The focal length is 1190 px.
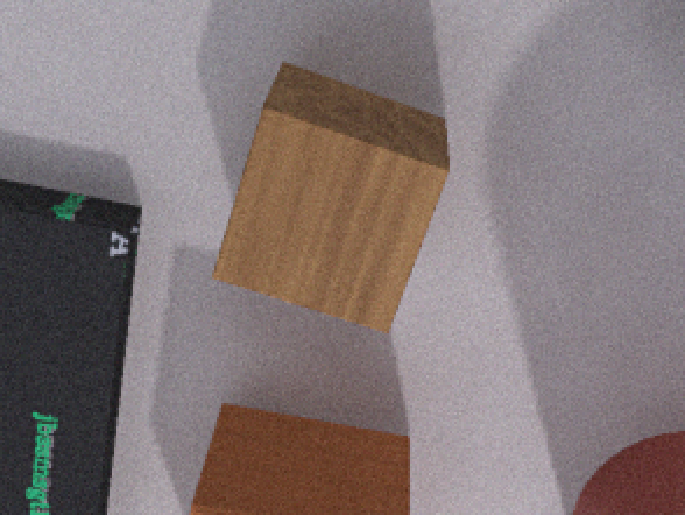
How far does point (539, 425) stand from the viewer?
0.280m

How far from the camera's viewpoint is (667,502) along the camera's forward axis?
0.813ft

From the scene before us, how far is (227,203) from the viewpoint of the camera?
0.264 m

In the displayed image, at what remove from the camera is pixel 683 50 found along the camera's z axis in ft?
0.804

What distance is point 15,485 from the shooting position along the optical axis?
0.912 ft

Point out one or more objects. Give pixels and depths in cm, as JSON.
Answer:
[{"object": "block", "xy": [334, 199], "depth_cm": 22.4}]

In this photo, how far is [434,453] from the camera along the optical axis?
0.284 m

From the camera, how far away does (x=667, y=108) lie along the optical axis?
0.250 meters

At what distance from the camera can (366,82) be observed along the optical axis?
25.2 cm
